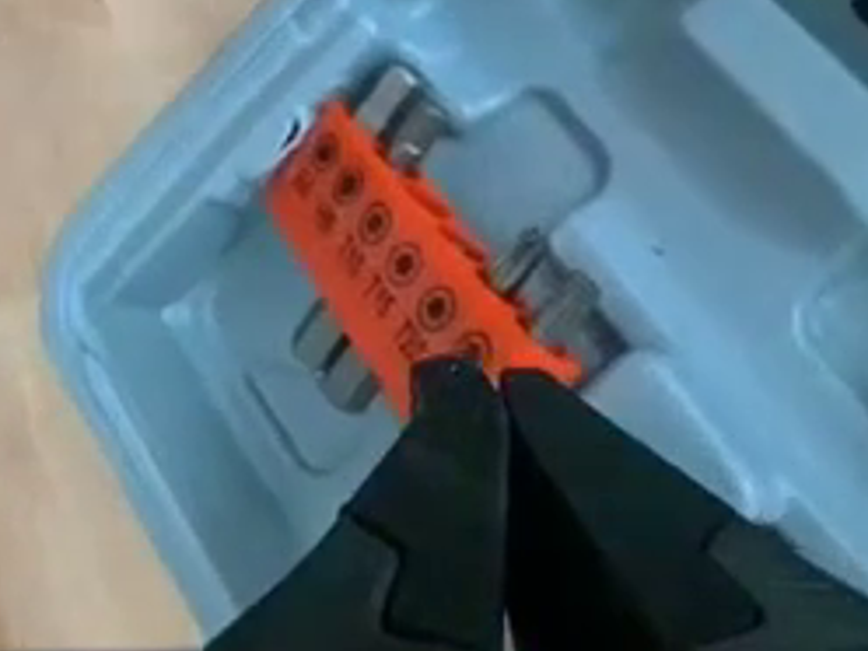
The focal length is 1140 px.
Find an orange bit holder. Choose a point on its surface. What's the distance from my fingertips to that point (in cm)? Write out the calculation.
Where the fingertips would meet: pixel (510, 424), depth ≈ 10.9 cm
Orange bit holder: pixel (393, 257), depth ≈ 13.6 cm
Ahead = object depth − fingertip depth = 13.6 − 10.9 = 2.7 cm
Right of the fingertips ≈ -1.1 cm
Down from the fingertips ≈ -1.5 cm
Distance = √(ahead² + right² + down²) = √(2.7² + (-1.1)² + (-1.5)²) = 3.3 cm
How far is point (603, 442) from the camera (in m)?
0.086
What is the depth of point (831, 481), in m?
0.122
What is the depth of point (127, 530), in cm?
17.5
